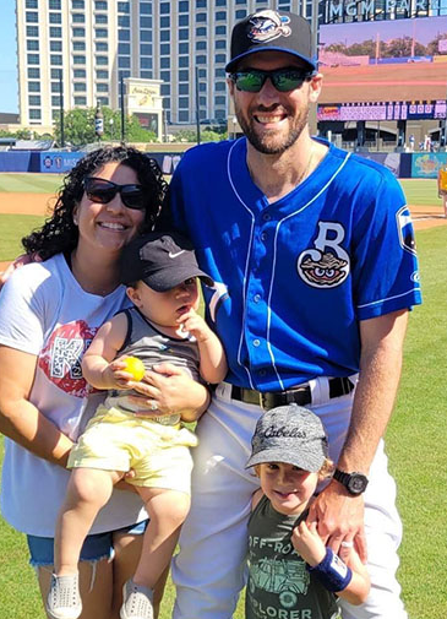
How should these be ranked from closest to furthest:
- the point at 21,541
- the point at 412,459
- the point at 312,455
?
the point at 312,455 → the point at 21,541 → the point at 412,459

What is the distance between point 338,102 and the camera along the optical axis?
57593 millimetres

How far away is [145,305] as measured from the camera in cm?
260

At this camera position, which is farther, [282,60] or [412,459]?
[412,459]

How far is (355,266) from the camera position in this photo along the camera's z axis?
2.60 m

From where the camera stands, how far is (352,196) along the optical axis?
2598mm

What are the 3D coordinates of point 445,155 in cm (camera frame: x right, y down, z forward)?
(1241, -860, 4808)

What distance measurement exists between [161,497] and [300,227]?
3.04 ft

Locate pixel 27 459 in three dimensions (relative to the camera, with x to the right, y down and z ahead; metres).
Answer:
(-0.63, 0.48, 2.71)

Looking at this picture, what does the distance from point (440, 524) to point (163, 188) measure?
2849mm

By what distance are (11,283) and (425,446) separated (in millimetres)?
4118

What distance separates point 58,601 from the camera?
2.48 meters

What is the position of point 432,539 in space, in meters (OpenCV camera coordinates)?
(1.14, 1.25, 4.56)

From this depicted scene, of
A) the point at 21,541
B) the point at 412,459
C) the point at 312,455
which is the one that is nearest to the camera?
the point at 312,455

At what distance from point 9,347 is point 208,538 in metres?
0.87

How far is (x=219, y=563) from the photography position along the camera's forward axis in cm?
270

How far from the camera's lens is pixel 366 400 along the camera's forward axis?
252 centimetres

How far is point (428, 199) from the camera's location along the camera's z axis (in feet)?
106

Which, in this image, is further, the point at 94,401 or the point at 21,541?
the point at 21,541

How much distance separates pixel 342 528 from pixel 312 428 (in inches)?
12.2

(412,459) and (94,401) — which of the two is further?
(412,459)

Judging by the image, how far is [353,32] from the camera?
190 feet

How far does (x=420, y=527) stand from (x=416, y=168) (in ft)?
155
